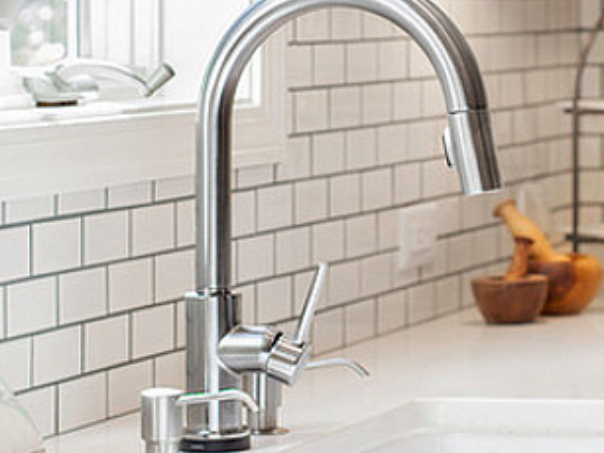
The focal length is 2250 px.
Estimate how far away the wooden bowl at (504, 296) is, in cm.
317.4
